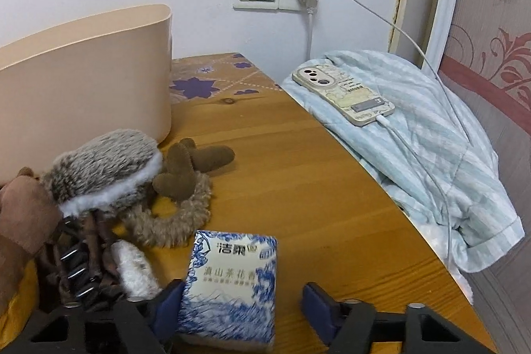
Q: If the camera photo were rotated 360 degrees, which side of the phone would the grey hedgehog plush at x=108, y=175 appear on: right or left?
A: left
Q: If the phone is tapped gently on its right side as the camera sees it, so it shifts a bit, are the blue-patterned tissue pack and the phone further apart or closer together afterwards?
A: closer together
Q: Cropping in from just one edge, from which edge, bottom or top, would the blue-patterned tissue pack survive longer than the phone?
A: top
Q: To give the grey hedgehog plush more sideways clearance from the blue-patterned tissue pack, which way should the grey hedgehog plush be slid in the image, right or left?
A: left
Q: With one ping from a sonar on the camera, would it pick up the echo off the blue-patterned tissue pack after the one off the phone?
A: no
